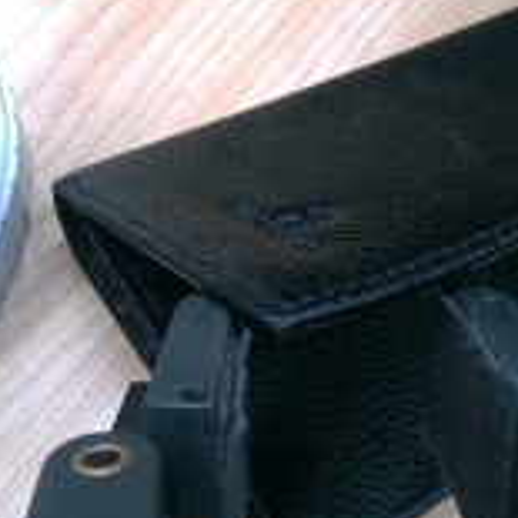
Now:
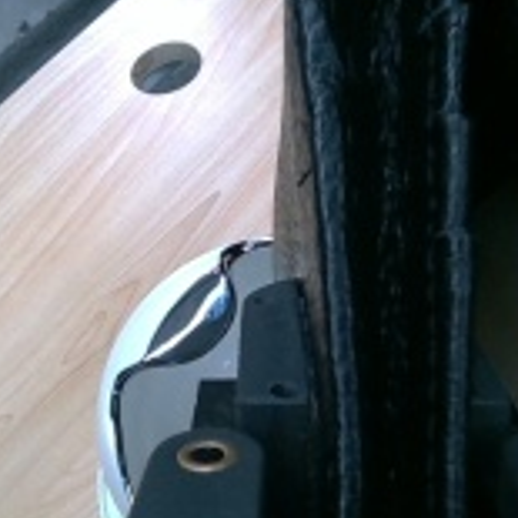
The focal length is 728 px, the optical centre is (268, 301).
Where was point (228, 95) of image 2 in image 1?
out of view
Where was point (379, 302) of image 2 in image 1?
moved
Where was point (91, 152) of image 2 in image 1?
out of view
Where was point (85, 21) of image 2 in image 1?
out of view
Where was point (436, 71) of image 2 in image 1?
moved
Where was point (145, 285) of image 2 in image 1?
out of view
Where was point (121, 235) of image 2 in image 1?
out of view
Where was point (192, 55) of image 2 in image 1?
out of view
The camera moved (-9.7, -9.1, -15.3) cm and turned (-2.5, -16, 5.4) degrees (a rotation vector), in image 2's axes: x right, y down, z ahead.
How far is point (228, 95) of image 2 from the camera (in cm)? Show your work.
In image 1: out of view, so can't triangulate
Estimated depth ≈ 46.4 cm
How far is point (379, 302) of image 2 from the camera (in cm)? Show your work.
In image 1: it moved, so can't triangulate
Estimated depth ≈ 7.8 cm
